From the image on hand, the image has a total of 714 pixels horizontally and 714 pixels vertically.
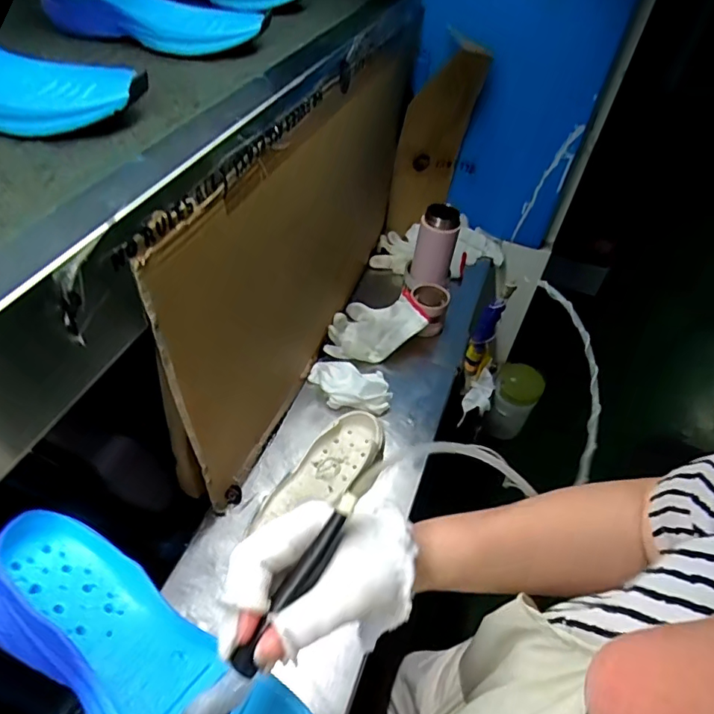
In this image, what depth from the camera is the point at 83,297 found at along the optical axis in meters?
0.32

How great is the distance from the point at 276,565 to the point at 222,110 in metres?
0.38

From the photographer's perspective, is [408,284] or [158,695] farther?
[408,284]

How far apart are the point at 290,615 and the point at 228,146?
0.36 metres

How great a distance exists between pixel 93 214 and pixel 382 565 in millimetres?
280

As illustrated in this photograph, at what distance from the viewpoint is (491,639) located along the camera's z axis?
1.105 feet

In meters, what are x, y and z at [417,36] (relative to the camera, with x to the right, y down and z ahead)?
(0.103, -0.545, 0.908)

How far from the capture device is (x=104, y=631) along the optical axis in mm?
319

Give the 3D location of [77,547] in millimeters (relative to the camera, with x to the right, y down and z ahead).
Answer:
(-194, 132, 353)

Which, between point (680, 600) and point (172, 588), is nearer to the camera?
point (680, 600)

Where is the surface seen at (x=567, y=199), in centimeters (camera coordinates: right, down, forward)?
(42.1, -31.5, 106.0)

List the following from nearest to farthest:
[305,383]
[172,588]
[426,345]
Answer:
1. [172,588]
2. [305,383]
3. [426,345]

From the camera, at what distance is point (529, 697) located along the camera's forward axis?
0.833 ft

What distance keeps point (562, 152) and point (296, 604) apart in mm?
997

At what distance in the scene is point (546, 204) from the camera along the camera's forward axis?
1086 mm

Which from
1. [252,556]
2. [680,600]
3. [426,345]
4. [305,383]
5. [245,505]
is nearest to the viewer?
[680,600]

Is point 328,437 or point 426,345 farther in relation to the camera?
point 426,345

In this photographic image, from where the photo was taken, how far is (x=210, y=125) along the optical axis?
0.44 metres

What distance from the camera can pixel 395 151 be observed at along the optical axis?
96.8 cm

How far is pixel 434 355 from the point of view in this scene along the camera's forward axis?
2.930 feet

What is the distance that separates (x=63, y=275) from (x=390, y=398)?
543 mm

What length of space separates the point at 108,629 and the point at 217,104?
42.5 centimetres

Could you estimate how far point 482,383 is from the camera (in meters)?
0.91
